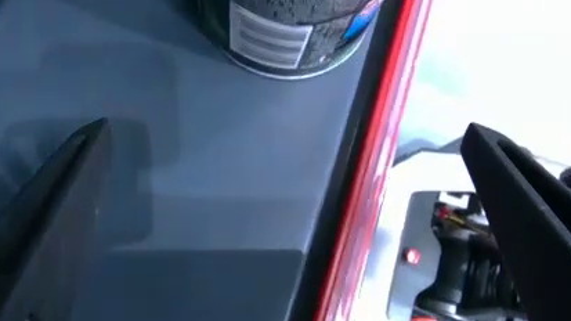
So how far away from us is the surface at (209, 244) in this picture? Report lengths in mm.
About 156mm from the camera.
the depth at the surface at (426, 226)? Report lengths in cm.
The depth is 95.2cm.
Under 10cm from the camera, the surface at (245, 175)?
no
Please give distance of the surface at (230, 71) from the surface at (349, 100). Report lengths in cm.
Looks like 4.6cm.
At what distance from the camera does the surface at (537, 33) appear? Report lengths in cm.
Estimated at 122.1cm.
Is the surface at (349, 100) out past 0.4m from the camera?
no
